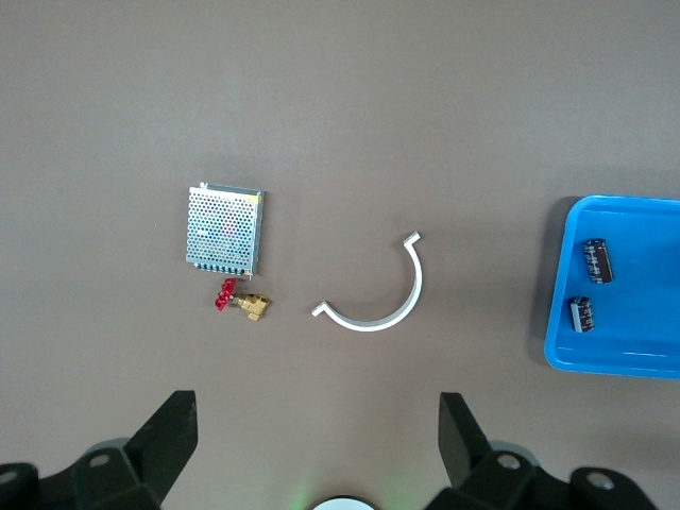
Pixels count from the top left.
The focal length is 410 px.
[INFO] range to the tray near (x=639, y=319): 62.6 cm
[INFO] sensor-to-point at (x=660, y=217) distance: 59.4 cm
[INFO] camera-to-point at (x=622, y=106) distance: 56.8 cm
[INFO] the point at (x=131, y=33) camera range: 57.8 cm
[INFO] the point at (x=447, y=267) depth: 62.4 cm
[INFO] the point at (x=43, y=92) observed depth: 59.9 cm
